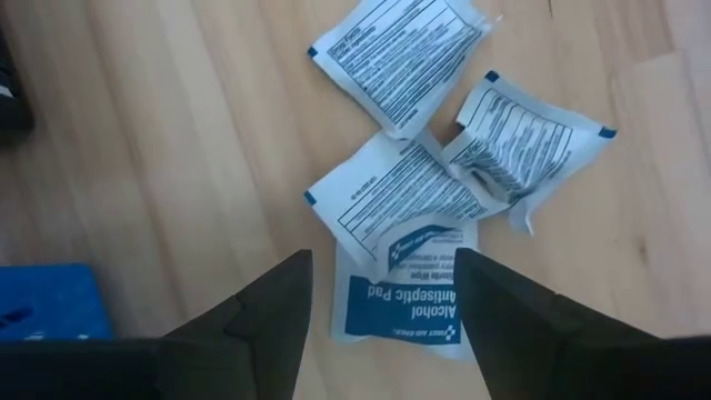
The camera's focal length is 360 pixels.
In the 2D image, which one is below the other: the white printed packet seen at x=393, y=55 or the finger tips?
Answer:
the finger tips
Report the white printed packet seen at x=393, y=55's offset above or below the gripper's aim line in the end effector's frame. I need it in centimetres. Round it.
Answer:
up 6 cm
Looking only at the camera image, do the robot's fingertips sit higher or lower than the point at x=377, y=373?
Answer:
higher
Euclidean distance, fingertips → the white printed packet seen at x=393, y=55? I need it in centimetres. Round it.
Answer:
~7 cm
